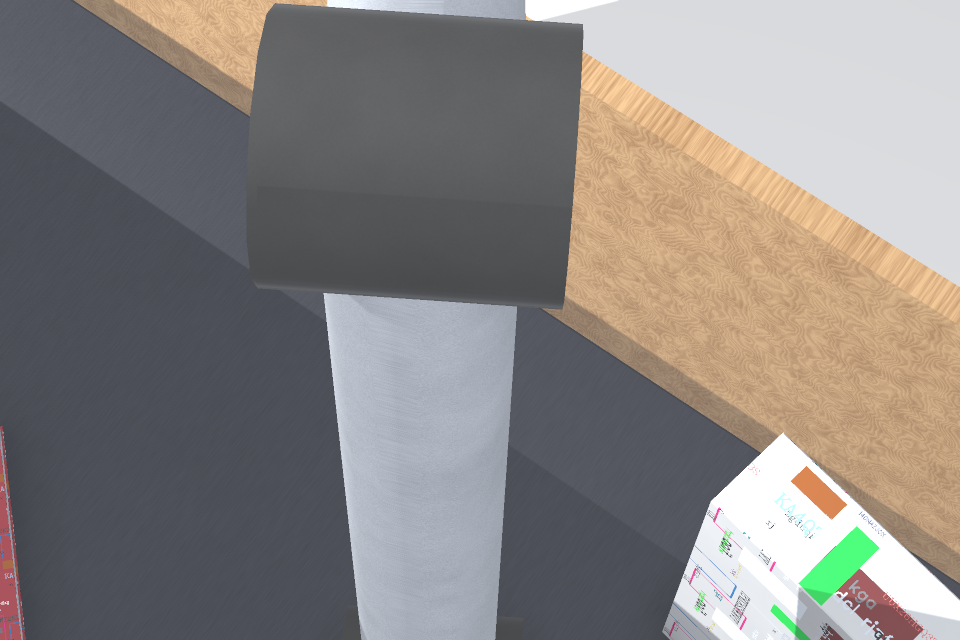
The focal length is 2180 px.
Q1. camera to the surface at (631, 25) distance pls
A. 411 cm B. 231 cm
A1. B

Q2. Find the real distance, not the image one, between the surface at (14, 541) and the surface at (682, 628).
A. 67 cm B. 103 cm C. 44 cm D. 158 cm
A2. C

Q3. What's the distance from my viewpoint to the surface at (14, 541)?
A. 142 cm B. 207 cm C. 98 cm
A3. A

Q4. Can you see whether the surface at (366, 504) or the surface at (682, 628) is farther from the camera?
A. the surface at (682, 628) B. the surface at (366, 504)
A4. A

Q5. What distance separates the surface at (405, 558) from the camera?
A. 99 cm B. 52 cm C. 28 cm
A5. A

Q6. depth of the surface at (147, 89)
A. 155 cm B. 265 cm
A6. A

